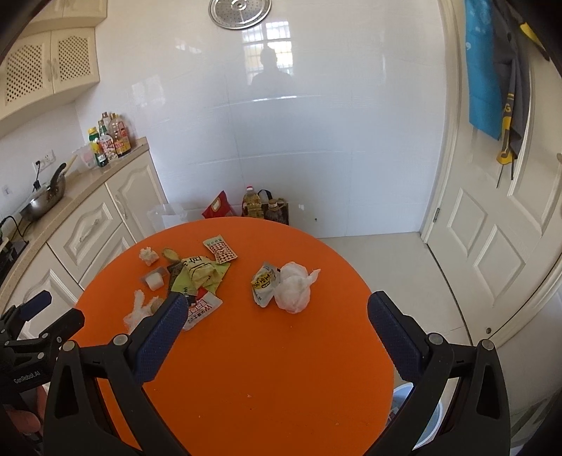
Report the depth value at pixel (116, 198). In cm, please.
82.0

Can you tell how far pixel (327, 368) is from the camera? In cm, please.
20.5

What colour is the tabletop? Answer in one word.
Orange

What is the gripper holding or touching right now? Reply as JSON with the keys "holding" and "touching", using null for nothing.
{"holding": null, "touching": null}

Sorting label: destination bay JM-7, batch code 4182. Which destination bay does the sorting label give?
The label gives destination bay JM-7.

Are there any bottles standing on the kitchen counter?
Yes, several bottles are standing together on the counter.

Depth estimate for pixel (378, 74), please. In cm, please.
75.3

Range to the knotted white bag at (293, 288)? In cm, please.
25.3

